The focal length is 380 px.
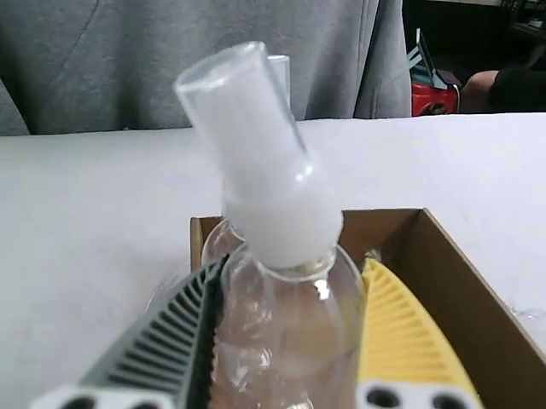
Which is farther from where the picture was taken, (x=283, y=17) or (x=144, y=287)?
(x=283, y=17)

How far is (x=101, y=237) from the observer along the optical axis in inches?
12.15

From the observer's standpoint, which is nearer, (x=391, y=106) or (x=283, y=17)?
(x=283, y=17)

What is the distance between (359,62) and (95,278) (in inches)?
14.04

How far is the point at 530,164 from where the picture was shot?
52.1cm

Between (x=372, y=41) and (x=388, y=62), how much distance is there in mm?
35

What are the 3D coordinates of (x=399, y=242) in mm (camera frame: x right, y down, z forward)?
(88, 26, 271)

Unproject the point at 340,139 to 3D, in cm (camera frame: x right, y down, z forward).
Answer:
(8.7, -8.7, 50.2)

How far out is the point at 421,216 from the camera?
25.6 centimetres

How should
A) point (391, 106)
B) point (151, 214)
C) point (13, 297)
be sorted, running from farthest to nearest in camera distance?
point (391, 106) → point (151, 214) → point (13, 297)

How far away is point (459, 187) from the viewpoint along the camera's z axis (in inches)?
17.46

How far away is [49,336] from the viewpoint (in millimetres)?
231

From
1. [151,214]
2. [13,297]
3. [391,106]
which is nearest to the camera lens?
[13,297]

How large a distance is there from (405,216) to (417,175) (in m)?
0.218

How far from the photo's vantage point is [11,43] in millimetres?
324

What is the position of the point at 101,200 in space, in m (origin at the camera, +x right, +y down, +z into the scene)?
(-0.157, -0.005, 0.348)

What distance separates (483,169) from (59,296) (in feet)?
1.587

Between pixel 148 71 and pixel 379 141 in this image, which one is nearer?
pixel 148 71

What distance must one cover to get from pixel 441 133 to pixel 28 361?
22.30 inches

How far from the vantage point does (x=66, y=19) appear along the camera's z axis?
12.44 inches

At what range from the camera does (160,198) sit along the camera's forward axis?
36.3 centimetres

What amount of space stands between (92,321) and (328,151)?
0.325 metres

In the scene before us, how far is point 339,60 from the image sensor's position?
0.431 m
